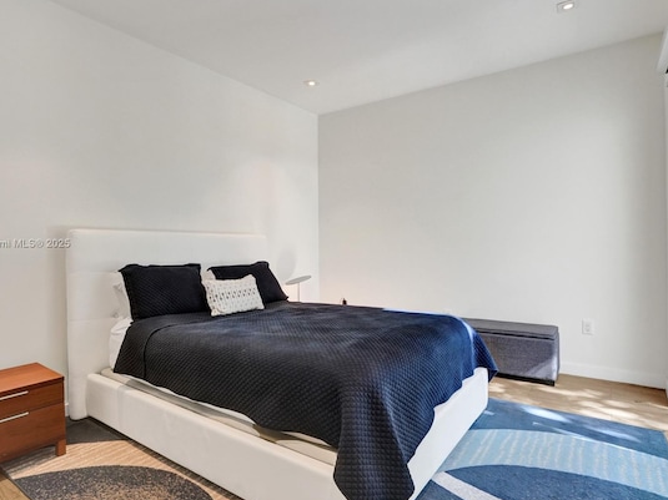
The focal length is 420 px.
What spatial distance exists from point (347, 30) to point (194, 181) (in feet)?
5.93

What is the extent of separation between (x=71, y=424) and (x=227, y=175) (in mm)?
2442

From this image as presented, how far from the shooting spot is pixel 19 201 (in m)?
2.56

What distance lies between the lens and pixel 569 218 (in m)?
3.84

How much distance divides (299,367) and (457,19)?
2763 millimetres

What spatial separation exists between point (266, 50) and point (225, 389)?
2.81 metres

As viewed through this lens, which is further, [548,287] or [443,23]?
[548,287]

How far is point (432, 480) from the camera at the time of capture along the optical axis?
2100 mm

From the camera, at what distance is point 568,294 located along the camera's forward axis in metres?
3.86

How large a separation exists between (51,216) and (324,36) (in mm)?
2392

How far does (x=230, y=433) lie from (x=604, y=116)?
3787mm

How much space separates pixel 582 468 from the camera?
2.26 m

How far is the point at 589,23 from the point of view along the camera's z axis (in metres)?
3.26

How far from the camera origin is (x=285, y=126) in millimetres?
4847

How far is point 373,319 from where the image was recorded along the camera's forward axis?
2697 millimetres

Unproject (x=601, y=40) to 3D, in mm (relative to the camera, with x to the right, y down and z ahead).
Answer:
(2159, -1704, 3555)

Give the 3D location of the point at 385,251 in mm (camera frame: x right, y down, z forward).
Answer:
(573, 12, 4879)

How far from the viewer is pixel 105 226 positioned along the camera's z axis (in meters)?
3.04

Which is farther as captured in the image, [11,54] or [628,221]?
[628,221]

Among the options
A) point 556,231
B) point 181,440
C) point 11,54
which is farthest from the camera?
point 556,231

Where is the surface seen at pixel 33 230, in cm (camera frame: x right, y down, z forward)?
(-195, -13, 263)

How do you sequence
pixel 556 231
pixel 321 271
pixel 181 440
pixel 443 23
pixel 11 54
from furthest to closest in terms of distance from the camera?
1. pixel 321 271
2. pixel 556 231
3. pixel 443 23
4. pixel 11 54
5. pixel 181 440

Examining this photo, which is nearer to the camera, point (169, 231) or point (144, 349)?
point (144, 349)
